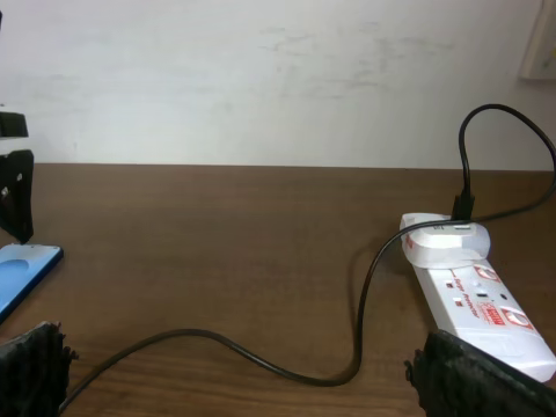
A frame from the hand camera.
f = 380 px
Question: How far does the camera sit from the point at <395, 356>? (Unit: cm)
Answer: 30.3cm

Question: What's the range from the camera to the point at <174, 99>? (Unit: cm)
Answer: 58.2cm

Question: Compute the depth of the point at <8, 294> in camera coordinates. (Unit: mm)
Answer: 333mm

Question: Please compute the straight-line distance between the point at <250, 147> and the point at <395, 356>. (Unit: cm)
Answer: 40.8cm

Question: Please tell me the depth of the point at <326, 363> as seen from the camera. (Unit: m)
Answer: 0.294m

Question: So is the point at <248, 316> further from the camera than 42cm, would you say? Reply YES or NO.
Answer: NO

